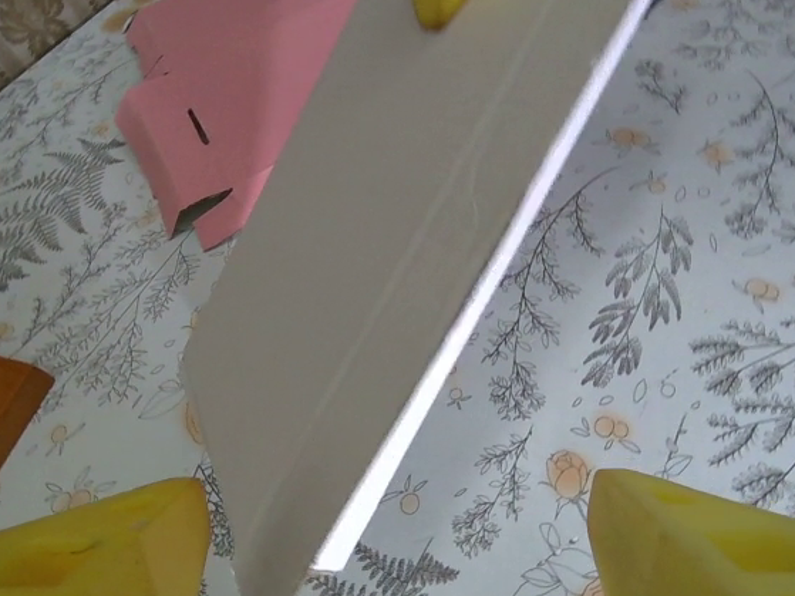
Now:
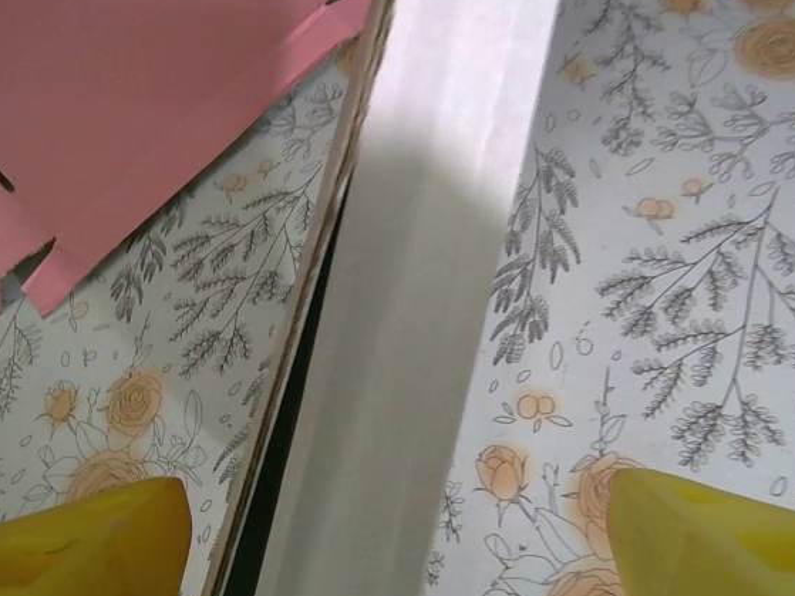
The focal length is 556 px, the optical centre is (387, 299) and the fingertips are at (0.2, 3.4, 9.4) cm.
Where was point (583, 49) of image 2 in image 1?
[726, 137]
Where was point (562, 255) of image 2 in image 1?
[665, 308]
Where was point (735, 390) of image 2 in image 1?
out of view
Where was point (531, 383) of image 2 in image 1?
[611, 408]
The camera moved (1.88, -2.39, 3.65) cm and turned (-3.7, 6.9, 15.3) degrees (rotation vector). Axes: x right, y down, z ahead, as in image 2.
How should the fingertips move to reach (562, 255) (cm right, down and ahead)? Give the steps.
Same point in image 1: (665, 308)
Lens distortion: small
Without the rotation = (665, 308) rotated by (3.7, -6.9, -15.3) degrees = (576, 211)
Parallax in y = 211 - 255 = -44 px
Pixels from centre = 211 - 299 = -88 px
Depth = (focal length * move down - pixels from centre * move ahead) / parallax = (556 * (-2.39) - (-88) * 3.65) / (-44) = (-1328.84 - (-321.2)) / (-44) = -1007.64 / (-44) = 22.9 cm
Right of the camera = (x - centre x) * depth / focal length = (562 - 387) * 22.9 / 556 = 7.2 cm
Down from the camera = (y - centre y) * depth / focal length = (255 - 299) * 22.9 / 556 = -1.8 cm
Offset = (right, down, depth) - fingertips = (7.2, -1.8, 22.9) - (0.2, 3.4, 9.4) = (7.0, -5.2, 13.5) cm
Between the fingers? no
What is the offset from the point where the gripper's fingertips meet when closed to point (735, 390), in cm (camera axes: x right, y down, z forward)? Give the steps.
Same point in image 1: out of view, so can't triangulate
Estimated depth ~ 19.4 cm
Right of the camera ~ 12.3 cm
Down from the camera ~ 3.2 cm
Offset = (right, down, depth) - fingertips = (12.3, 3.2, 19.4) - (0.2, 3.4, 9.4) = (12.1, -0.2, 10.0) cm
Between the fingers? no
